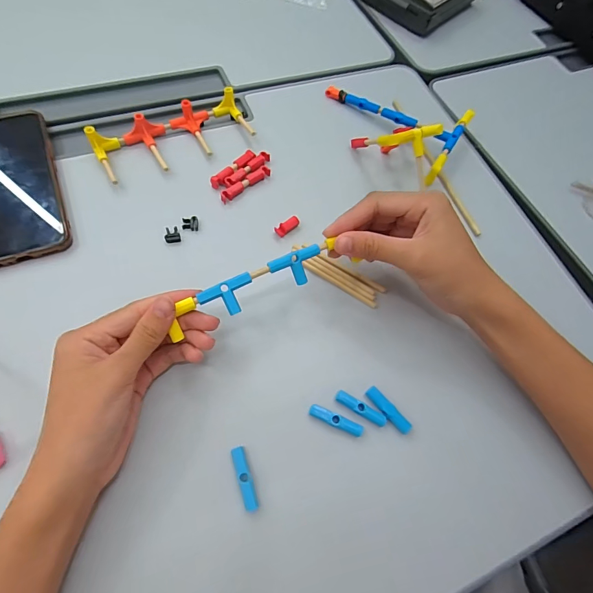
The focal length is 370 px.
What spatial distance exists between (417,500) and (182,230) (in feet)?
0.945

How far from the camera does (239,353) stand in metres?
0.296

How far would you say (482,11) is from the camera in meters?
0.559

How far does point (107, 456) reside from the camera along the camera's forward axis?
218 millimetres

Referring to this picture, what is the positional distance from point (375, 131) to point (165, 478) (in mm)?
389

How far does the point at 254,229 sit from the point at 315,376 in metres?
0.148

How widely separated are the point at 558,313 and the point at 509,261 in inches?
2.97

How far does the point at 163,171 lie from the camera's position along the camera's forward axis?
358mm

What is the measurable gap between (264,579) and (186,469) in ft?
0.281

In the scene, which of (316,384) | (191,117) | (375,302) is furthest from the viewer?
(191,117)

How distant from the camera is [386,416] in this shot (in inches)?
11.11

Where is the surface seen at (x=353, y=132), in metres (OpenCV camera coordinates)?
(0.063, -0.183, 0.411)

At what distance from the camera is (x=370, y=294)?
1.067 ft

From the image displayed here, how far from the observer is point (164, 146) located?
372 mm

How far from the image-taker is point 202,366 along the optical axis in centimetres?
28.7

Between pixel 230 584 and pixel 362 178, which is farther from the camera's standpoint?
pixel 362 178

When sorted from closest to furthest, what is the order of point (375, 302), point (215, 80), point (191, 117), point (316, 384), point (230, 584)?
point (230, 584)
point (316, 384)
point (375, 302)
point (191, 117)
point (215, 80)

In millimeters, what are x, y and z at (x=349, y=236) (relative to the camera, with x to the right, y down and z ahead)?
(39, -44, 272)

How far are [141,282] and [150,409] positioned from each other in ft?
0.376

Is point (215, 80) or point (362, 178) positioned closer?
point (362, 178)

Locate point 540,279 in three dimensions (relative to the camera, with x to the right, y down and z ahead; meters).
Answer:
(0.260, -0.018, 0.392)

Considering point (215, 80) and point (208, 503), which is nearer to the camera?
point (208, 503)

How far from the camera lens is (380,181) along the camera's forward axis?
1.275ft
